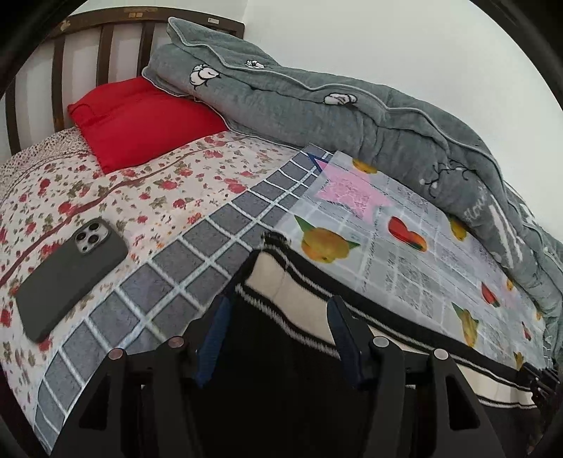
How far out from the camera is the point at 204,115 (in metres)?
0.38

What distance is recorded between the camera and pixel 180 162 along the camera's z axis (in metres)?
0.29

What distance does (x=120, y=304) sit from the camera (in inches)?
5.08

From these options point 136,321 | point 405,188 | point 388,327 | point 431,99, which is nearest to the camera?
point 136,321

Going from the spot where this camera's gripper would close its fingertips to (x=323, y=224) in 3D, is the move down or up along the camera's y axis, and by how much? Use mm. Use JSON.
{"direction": "up", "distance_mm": 59}

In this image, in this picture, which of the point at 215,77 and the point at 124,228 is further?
the point at 215,77

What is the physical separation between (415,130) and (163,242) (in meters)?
0.48

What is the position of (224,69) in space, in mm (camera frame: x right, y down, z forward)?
(-113, -366, 334)

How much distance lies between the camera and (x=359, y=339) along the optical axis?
78mm

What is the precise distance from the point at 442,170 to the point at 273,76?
39.9 centimetres

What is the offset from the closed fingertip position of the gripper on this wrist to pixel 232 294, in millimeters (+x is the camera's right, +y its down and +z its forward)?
(-30, -1, 9)

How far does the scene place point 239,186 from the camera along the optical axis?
0.28 metres

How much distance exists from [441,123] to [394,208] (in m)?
0.25

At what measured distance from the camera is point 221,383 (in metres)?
0.11

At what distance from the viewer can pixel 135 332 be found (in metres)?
0.12

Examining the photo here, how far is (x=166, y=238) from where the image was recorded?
0.19 metres

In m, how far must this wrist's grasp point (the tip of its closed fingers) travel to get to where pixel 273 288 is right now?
0.02

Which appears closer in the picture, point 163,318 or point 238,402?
point 238,402

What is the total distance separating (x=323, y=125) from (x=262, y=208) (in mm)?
249

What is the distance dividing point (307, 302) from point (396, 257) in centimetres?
16.3

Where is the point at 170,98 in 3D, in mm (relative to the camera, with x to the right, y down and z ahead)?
(-240, -323, 354)

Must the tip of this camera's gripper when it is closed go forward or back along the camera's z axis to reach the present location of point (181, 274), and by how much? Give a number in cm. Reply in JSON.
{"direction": "forward", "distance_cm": 3.6}

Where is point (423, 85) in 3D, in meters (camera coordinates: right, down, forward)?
(0.442, -0.484, 0.411)

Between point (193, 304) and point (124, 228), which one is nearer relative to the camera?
point (193, 304)

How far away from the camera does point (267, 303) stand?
0.14 metres

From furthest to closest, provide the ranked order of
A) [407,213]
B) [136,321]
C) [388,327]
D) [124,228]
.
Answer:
1. [407,213]
2. [124,228]
3. [388,327]
4. [136,321]

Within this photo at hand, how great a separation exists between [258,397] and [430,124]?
0.53m
